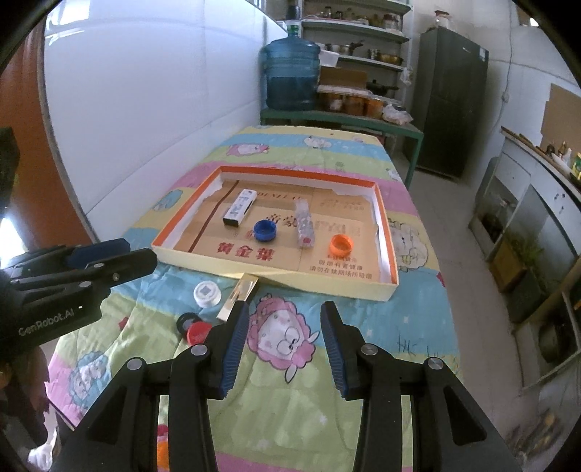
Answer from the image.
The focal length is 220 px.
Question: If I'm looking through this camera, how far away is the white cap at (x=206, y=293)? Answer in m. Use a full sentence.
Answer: The estimated depth of the white cap at (x=206, y=293) from the camera is 0.228 meters.

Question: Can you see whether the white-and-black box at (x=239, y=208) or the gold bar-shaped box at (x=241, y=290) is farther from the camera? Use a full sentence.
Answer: When the white-and-black box at (x=239, y=208) and the gold bar-shaped box at (x=241, y=290) are compared by camera distance, the farther is the white-and-black box.

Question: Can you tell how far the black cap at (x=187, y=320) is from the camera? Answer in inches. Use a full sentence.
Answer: Looking through the camera, the black cap at (x=187, y=320) is about 8.0 inches away.

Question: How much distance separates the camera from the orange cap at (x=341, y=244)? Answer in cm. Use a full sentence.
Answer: The distance between the lens and the orange cap at (x=341, y=244) is 29.0 centimeters.

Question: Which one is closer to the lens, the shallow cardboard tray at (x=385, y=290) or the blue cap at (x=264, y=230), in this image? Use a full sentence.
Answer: Looking at the shallow cardboard tray at (x=385, y=290) and the blue cap at (x=264, y=230), the camera sits closer to the shallow cardboard tray.

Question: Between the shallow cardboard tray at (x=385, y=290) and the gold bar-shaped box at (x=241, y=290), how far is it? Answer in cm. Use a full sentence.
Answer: The actual distance between the gold bar-shaped box at (x=241, y=290) and the shallow cardboard tray at (x=385, y=290) is close to 15.2 centimeters.

